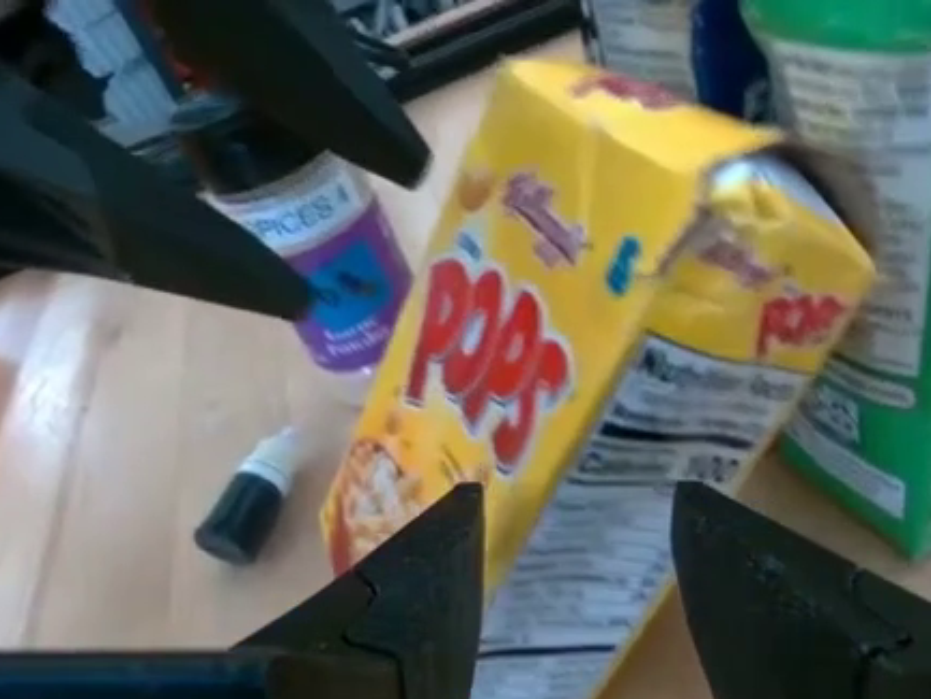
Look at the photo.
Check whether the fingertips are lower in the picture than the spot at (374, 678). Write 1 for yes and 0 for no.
0
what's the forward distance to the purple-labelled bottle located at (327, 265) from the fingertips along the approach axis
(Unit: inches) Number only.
4.6
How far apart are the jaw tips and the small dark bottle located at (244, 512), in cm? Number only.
14.3
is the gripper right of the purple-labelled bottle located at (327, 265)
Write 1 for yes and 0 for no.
1
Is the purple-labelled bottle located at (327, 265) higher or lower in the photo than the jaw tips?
higher
